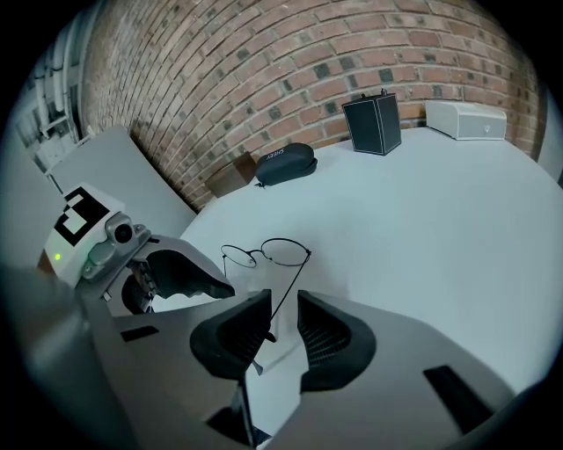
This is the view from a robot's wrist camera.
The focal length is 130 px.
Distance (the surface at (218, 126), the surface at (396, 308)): 687 mm
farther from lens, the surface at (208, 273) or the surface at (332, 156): the surface at (332, 156)
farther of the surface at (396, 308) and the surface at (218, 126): the surface at (218, 126)
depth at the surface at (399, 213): 135 mm
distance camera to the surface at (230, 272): 204 mm
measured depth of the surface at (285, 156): 276 mm
